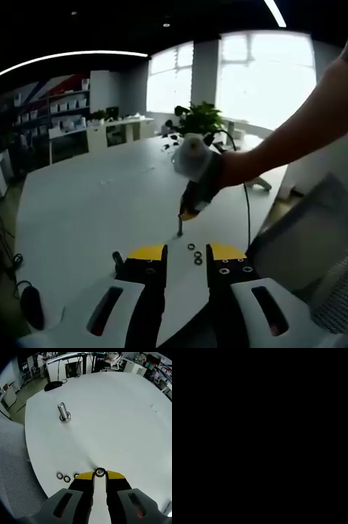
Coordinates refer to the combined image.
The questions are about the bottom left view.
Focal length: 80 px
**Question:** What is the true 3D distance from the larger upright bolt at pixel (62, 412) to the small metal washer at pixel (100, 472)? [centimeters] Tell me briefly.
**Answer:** Close to 17.3 cm.

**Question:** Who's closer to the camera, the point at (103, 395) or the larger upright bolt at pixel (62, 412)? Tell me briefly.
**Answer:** The larger upright bolt at pixel (62, 412) is closest.

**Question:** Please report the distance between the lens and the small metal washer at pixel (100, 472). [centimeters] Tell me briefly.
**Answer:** I'd estimate 11.1 cm.

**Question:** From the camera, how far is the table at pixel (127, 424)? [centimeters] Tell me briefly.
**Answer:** Around 22.1 cm.

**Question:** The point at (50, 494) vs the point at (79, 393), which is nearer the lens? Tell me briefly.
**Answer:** The point at (50, 494) is nearer.

